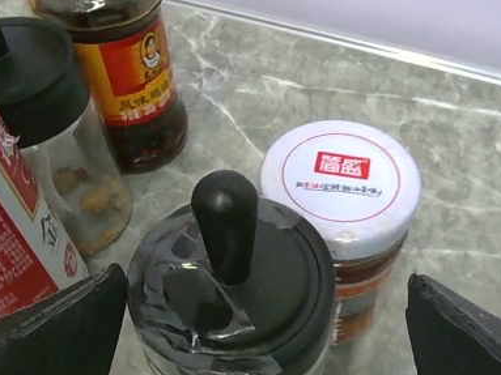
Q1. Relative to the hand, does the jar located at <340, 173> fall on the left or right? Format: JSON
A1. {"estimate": "right"}

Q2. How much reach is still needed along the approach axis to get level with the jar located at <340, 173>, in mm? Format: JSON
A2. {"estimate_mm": 57}

